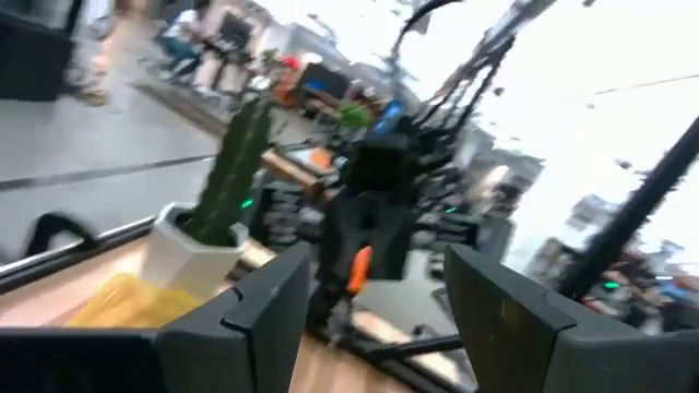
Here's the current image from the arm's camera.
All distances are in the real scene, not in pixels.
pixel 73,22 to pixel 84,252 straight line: 394 centimeters
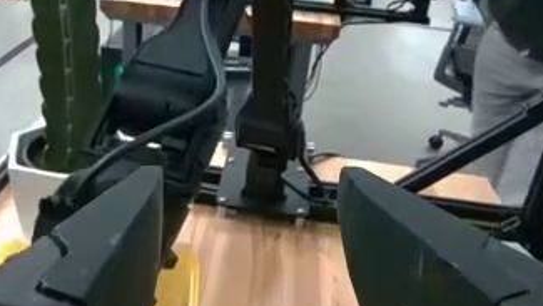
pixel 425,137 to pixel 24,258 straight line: 298 centimeters
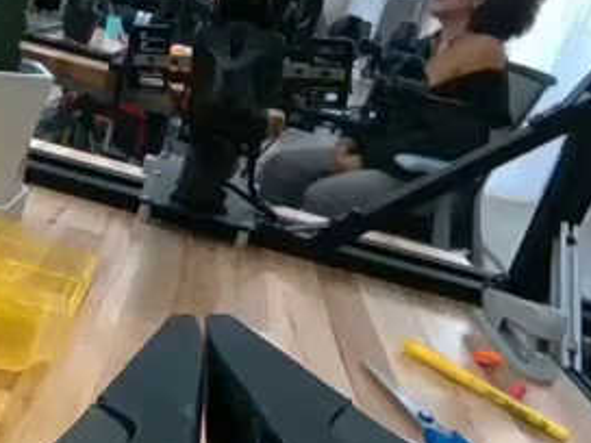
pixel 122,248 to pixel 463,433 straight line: 32 centimeters
